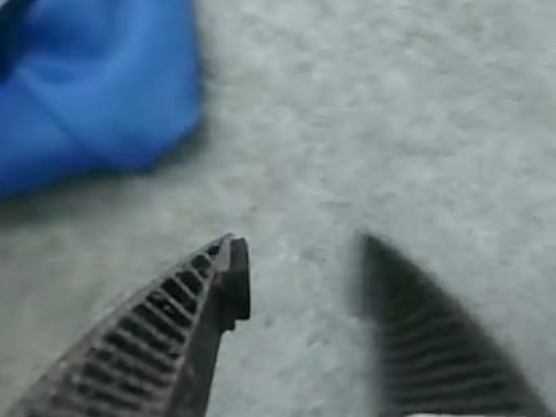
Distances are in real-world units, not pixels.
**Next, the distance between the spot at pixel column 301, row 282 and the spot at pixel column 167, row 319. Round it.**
9 centimetres

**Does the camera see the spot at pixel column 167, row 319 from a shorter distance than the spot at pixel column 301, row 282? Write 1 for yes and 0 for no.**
1

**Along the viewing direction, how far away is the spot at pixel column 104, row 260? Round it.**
19 centimetres

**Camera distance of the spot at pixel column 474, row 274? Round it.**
20 centimetres

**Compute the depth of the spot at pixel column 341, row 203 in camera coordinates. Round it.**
20 centimetres

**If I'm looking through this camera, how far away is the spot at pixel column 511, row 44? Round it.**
23 centimetres

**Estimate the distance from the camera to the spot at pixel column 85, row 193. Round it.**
19 centimetres

